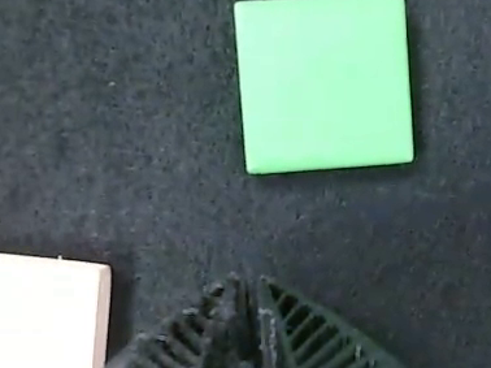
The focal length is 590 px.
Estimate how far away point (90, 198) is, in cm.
13.4
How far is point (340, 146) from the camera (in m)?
0.13
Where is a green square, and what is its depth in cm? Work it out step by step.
Pixel: (326, 79)
Opposite edges: (239, 88), (409, 77)
Apparent size = √((409 - 239)² + (88 - 77)²) = 170 px
Physical size ≈ 3.6 cm
Distance = focal length · physical size / apparent size = 590 · 3.6 / 170 = 12.5 cm
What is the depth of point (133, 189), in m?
0.13
